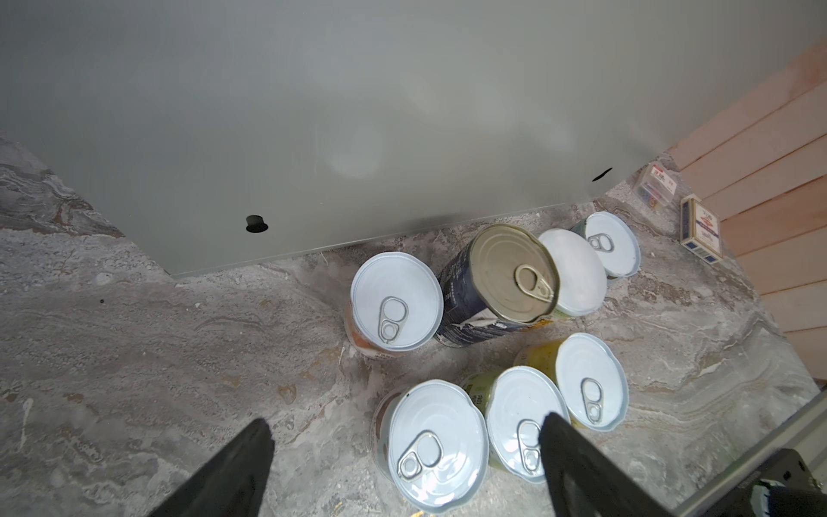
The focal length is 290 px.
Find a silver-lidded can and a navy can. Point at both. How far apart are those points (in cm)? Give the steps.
Silver-lidded can: at (394, 306), depth: about 22.5 cm
Navy can: at (501, 278), depth: about 20.7 cm
Offset across the image: about 7.9 cm
Depth offset = 22.5 - 20.7 = 1.8 cm
Distance = sqrt(offset across the image^2 + depth offset^2) = sqrt(7.9^2 + 1.8^2) = 8.1 cm
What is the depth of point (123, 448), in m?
0.199
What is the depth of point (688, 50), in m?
0.195
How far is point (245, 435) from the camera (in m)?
0.083
